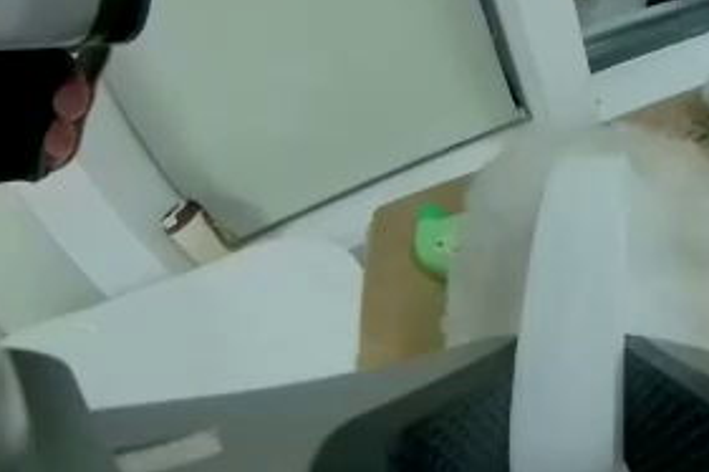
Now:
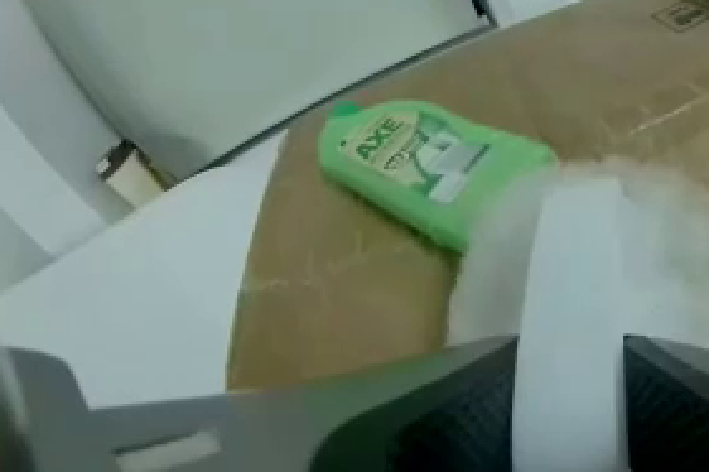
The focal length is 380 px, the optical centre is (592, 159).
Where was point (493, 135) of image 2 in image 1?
hidden
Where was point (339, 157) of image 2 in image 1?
[436, 254]
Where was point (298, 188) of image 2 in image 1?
[392, 271]
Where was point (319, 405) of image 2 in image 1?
on the gripper
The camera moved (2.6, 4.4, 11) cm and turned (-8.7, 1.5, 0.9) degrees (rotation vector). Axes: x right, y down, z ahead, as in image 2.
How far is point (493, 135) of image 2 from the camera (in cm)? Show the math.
Match in image 1: hidden, so can't triangulate
Depth by eye ≈ 24.3 cm
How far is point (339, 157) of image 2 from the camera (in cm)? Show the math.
Match in image 1: (436, 254)
Lens distortion: too large to triangulate
Depth by eye ≈ 25.8 cm
